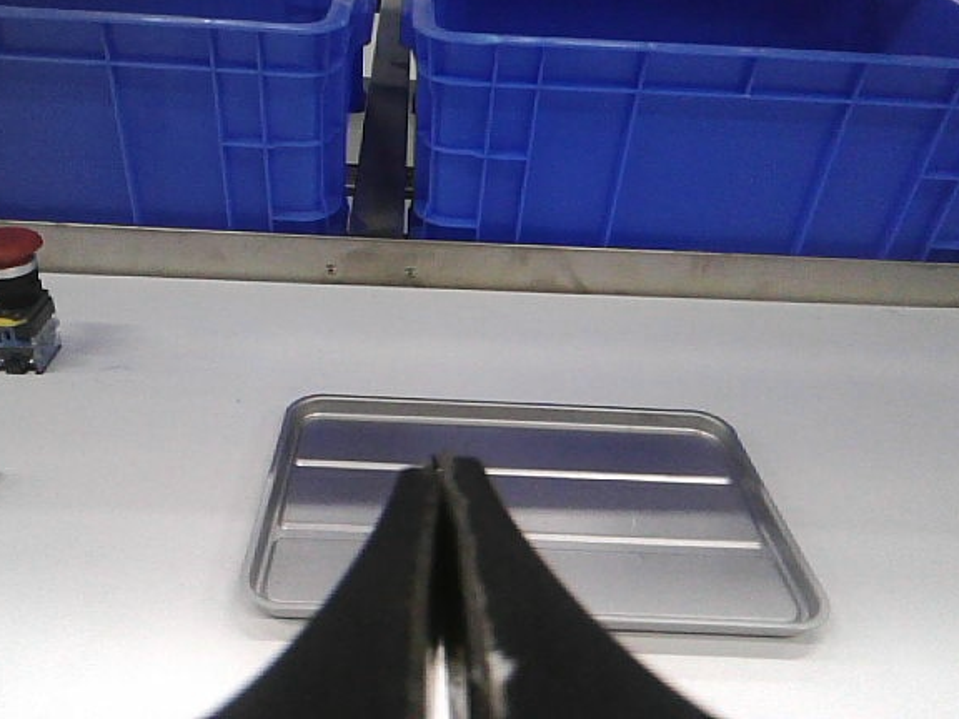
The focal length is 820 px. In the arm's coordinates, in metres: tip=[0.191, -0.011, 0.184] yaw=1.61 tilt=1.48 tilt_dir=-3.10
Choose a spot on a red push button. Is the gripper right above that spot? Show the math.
Red push button: at (0, 248)
Where the gripper would land: below the image
Offset right in the image ~ -0.231 m
Offset up in the image ~ 0.314 m
Image right, in the arm's axes = (cos(yaw), sin(yaw)) = (cos(1.61), sin(1.61)) = (-0.039, 0.999)
Image up, in the arm's axes = (-sin(yaw), cos(yaw)) = (-0.999, -0.039)
Move = offset right * image right + offset up * image up = -0.231 * (-0.039, 0.999) + 0.314 * (-0.999, -0.039) = (-0.305, -0.243) m
New position = tip + move = (0.191, -0.011) + (-0.305, -0.243) = (-0.114, -0.254) m
Length of the move = sqrt((-0.305)**2 + (-0.243)**2) = 0.390 m
Lined up (within 0.02 m)? 0.390 >= 0.02, so no
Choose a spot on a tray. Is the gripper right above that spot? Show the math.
Tray: at (648, 510)
Where the gripper would land: below the image
Offset right in the image ~ 0.102 m
Offset up in the image ~ 0.217 m
Image right, in the arm's axes = (cos(yaw), sin(yaw)) = (cos(1.61), sin(1.61)) = (-0.039, 0.999)
Image up, in the arm's axes = (-sin(yaw), cos(yaw)) = (-0.999, -0.039)
Move = offset right * image right + offset up * image up = 0.102 * (-0.039, 0.999) + 0.217 * (-0.999, -0.039) = (-0.221, 0.093) m
New position = tip + move = (0.191, -0.011) + (-0.221, 0.093) = (-0.030, 0.082) m
Length of the move = sqrt((-0.221)**2 + 0.093**2) = 0.240 m
Lined up (within 0.02 m)? 0.240 >= 0.02, so no
